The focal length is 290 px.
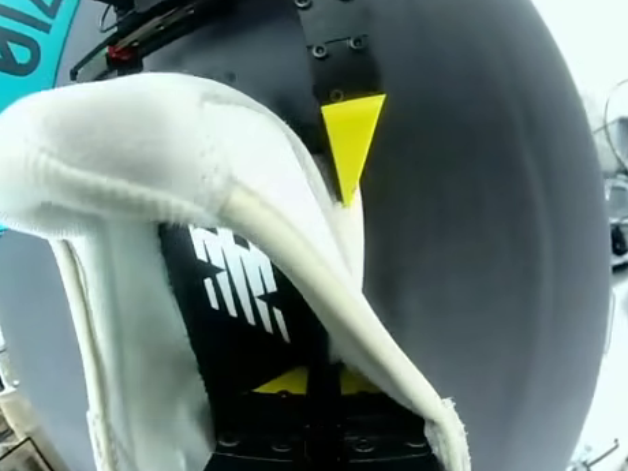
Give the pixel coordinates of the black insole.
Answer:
(236,287)

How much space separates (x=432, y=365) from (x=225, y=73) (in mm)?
186

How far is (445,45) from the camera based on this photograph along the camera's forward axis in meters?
0.114

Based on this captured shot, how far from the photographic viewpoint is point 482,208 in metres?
0.117

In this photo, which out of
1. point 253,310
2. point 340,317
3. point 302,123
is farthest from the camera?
point 302,123

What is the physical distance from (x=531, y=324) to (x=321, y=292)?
0.419 feet

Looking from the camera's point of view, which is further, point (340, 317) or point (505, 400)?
point (505, 400)

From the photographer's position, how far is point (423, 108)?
0.118 metres

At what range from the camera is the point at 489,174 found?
0.115 metres

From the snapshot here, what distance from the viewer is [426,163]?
120 millimetres

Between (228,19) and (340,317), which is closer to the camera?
(340,317)

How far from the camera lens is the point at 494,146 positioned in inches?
4.48

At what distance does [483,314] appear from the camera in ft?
0.391

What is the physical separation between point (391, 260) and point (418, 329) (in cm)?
3.7

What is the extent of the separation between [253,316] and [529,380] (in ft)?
0.510

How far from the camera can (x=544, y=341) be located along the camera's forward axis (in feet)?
0.372

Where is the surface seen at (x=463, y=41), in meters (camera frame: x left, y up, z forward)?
(-0.077, 0.104, 0.112)

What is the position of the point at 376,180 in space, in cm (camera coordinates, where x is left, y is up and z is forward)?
(-2.7, 2.4, 12.4)
